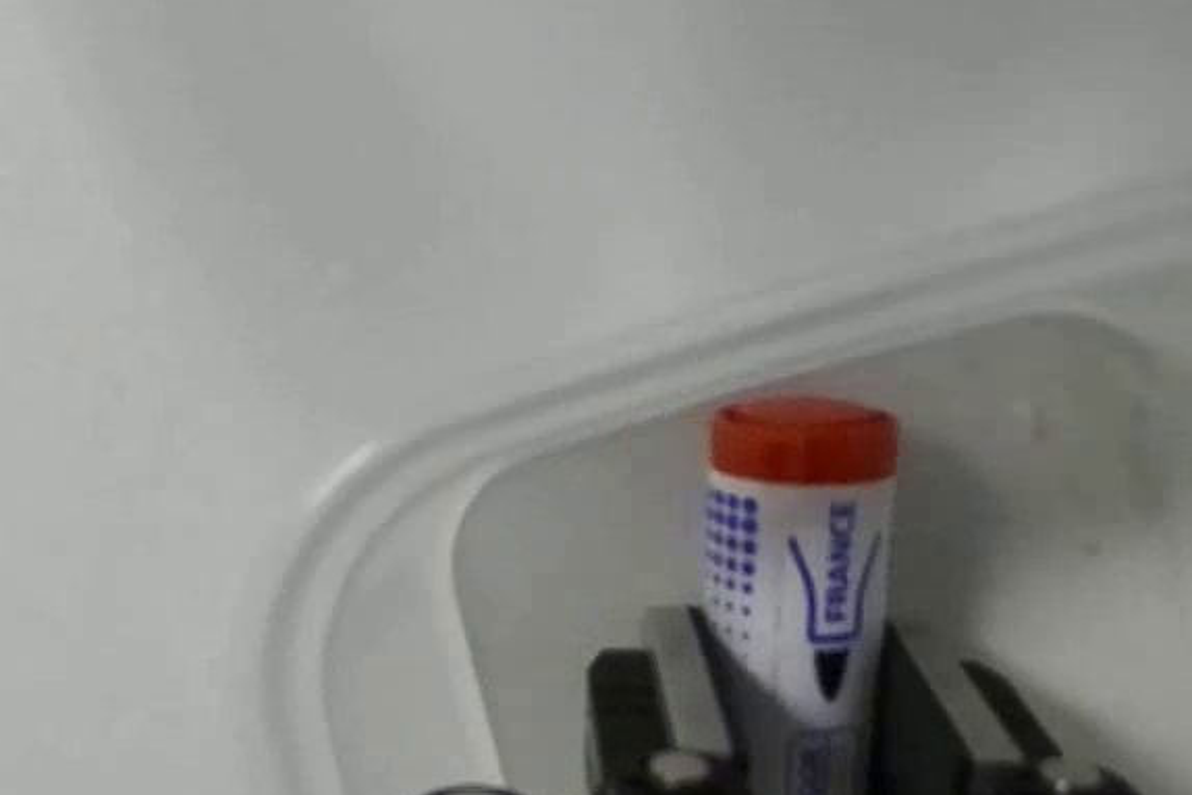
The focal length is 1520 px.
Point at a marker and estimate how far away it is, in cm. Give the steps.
Location: (804, 453)
Endpoints: (721, 643), (876, 653)
Apparent size = √((876 - 721)² + (653 - 643)²) = 155 px
Actual size ≈ 1.6 cm
Distance = focal length · actual size / apparent size = 1520 · 1.6 / 155 = 15.7 cm
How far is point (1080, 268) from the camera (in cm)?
16.8
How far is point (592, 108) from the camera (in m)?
0.165
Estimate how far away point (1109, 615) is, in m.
0.176
